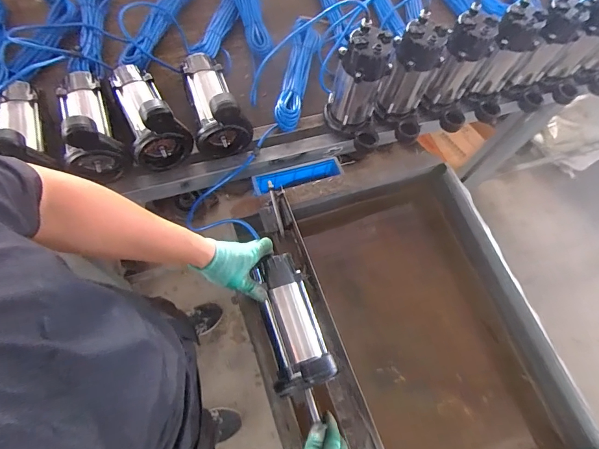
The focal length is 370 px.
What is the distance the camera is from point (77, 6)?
2.941 feet

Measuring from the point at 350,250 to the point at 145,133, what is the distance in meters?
0.63

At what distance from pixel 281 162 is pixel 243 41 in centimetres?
37.5

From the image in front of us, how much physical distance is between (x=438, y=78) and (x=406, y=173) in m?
0.24

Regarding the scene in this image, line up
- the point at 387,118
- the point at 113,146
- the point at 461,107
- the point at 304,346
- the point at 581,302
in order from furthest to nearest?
the point at 581,302 → the point at 461,107 → the point at 387,118 → the point at 113,146 → the point at 304,346

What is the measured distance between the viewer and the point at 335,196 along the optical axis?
878mm

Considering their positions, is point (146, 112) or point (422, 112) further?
point (422, 112)

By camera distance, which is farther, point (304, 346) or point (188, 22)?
point (188, 22)

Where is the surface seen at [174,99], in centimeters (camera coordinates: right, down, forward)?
(-32.4, -32.3, 95.5)

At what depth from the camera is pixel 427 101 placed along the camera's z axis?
0.93m

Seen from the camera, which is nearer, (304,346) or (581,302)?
(304,346)

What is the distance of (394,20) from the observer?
3.394 ft

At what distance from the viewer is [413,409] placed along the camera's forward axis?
903mm

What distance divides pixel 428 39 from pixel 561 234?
160.6 centimetres

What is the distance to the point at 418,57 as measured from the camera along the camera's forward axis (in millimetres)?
764

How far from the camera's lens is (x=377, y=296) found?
0.94 metres

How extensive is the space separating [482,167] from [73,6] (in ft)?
4.79

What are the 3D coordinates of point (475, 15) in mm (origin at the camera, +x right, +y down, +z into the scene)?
(376, -446, 789)

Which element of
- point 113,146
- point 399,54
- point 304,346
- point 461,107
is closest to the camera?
point 304,346

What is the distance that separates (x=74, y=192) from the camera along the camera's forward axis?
43.1 centimetres

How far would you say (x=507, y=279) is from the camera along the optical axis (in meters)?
0.85

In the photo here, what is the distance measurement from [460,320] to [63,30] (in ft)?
3.87

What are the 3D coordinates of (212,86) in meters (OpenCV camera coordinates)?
(-0.197, -0.312, 0.834)
